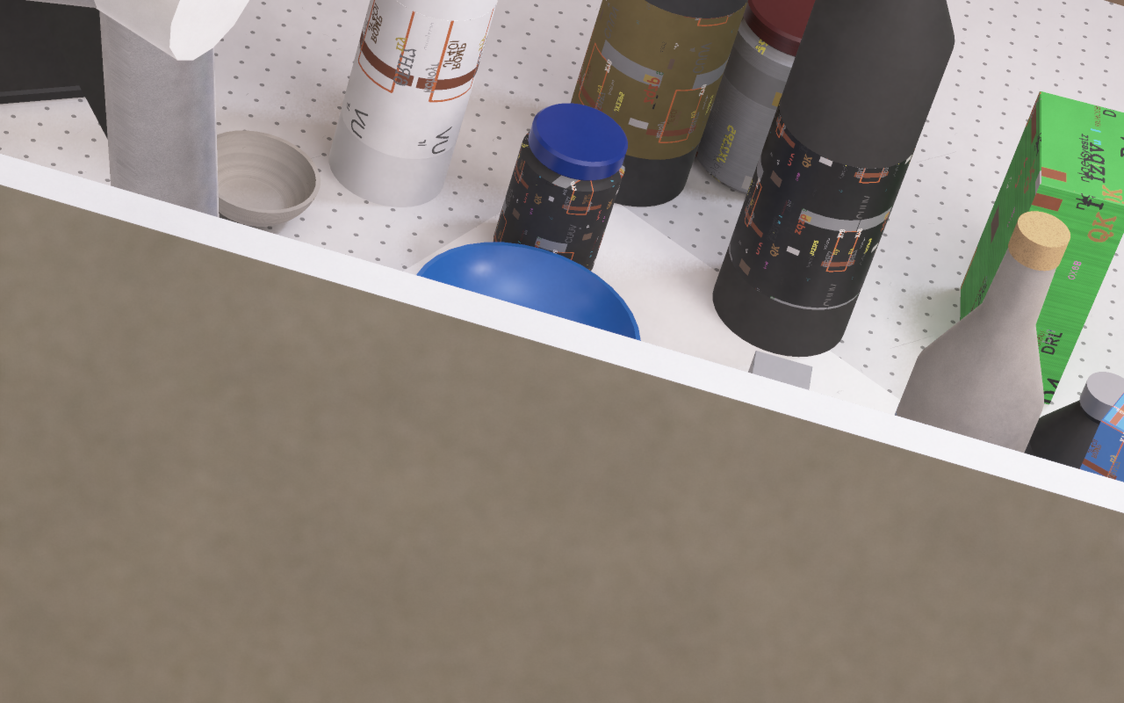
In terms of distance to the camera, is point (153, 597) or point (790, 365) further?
point (790, 365)

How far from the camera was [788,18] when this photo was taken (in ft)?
8.63

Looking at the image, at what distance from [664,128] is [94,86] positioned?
38.6cm

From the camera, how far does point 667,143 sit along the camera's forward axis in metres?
2.63

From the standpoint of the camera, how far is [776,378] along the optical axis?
98.69 inches

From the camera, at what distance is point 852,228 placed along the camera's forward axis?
251.9 centimetres

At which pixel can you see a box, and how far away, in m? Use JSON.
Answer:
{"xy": [1072, 189], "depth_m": 2.504}

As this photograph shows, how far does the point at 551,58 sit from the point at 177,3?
0.79 m

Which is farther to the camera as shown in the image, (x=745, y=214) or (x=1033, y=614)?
(x=745, y=214)

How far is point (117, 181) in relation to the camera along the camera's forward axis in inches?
85.35

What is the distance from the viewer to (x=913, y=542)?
178.2 centimetres

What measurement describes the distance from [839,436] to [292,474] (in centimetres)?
24.5

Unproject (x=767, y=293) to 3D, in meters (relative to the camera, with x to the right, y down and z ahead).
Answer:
(0.128, -0.036, 2.556)

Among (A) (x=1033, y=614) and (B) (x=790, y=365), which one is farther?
(B) (x=790, y=365)

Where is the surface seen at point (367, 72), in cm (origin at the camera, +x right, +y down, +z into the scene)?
(-12.1, -17.3, 254.9)

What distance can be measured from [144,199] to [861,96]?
0.79 meters

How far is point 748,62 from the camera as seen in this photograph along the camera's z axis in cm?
263.7

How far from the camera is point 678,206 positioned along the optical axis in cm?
267.2
